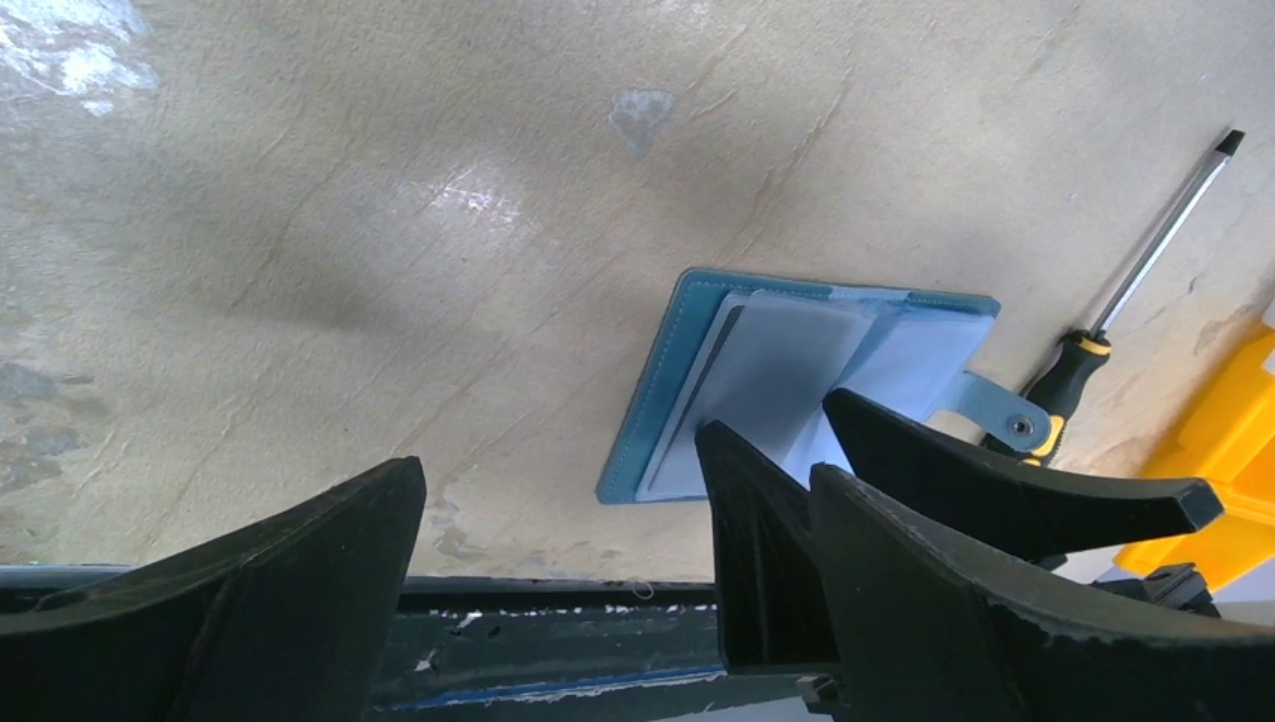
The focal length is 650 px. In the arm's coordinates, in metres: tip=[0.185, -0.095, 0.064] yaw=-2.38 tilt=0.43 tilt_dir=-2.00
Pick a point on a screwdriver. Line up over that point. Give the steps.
Screwdriver: pixel (1062, 388)
Where the gripper would land: (540, 332)
Gap right in the image ≈ 0.254 m
Gap up in the image ≈ -0.094 m
Image right, in the arm's axes = (cos(yaw), sin(yaw)) = (cos(-2.38), sin(-2.38)) = (-0.724, -0.690)
Image up, in the arm's axes = (-sin(yaw), cos(yaw)) = (0.690, -0.724)
Move = gap right · image right + gap up · image up = 0.254 · (-0.724, -0.690) + (-0.094) · (0.690, -0.724) = (-0.249, -0.107) m
Goal = tip + move = (0.185, -0.095) + (-0.249, -0.107) = (-0.064, -0.202) m
Distance to move = √((-0.249)² + (-0.107)²) = 0.271 m
Lined up already (within 0.02 m)? 0.271 ≥ 0.02, so no
